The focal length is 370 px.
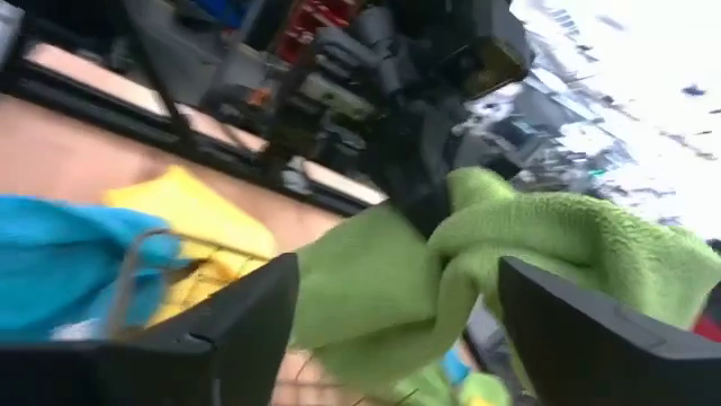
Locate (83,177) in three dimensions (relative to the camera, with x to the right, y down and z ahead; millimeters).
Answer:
(-320, -31, 415)

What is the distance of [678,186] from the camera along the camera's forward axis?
3931mm

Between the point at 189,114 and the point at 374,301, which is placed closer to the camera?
the point at 374,301

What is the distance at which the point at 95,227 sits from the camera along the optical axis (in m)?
0.286

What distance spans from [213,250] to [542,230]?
0.346 meters

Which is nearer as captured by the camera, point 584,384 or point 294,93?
point 584,384

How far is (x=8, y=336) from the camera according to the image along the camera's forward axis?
248 mm

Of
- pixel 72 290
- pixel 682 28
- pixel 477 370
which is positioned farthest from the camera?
pixel 682 28

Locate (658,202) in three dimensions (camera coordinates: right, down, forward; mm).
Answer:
(3334, -26, 4088)

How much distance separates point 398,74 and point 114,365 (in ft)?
0.648

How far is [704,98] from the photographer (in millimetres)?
3552

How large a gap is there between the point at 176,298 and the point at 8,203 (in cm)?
14.3

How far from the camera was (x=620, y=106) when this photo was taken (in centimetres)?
376.3

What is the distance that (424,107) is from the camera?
0.203 metres

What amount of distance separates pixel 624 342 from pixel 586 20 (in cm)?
444.1

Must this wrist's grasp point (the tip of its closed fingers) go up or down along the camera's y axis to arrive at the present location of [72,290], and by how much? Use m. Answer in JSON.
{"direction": "down", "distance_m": 0.047}

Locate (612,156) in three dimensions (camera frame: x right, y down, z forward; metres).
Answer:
(2.752, -0.536, 4.007)

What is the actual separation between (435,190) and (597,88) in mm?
4458

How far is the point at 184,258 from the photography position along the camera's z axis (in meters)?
0.353

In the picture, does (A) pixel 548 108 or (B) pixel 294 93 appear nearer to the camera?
(B) pixel 294 93

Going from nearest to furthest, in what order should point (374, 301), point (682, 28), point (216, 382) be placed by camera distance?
1. point (216, 382)
2. point (374, 301)
3. point (682, 28)

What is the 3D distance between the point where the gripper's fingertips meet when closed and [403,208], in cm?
9.2

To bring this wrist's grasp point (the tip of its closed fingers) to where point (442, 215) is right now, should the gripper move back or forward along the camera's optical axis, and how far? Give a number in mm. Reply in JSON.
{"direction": "forward", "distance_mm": 77}

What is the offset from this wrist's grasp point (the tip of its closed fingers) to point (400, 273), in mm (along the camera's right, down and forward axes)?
(8, 16, 76)

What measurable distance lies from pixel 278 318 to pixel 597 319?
0.069m

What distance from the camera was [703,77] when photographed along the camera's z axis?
348.5 cm

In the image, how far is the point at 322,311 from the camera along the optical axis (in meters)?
0.195
